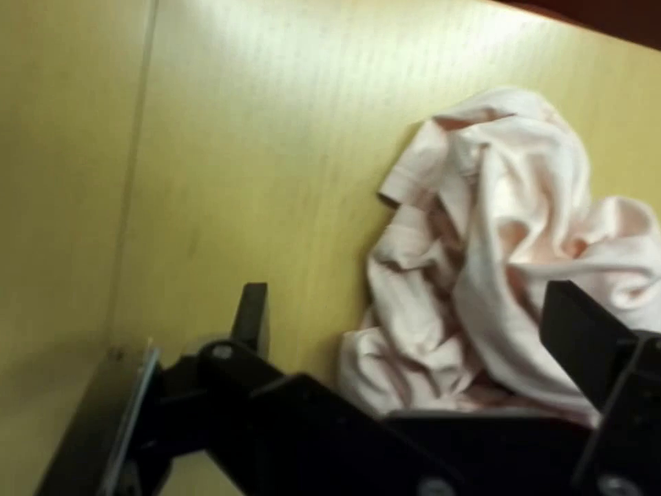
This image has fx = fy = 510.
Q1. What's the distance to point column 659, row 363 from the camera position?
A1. The depth at point column 659, row 363 is 105 mm.

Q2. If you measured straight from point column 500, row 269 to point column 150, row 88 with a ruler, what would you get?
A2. Point column 500, row 269 and point column 150, row 88 sit about 207 mm from each other.

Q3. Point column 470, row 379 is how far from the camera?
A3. Point column 470, row 379 has a depth from the camera of 282 mm.

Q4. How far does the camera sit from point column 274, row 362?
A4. Point column 274, row 362 appears at a camera distance of 302 mm.

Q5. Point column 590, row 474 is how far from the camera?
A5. Point column 590, row 474 sits 72 mm from the camera.

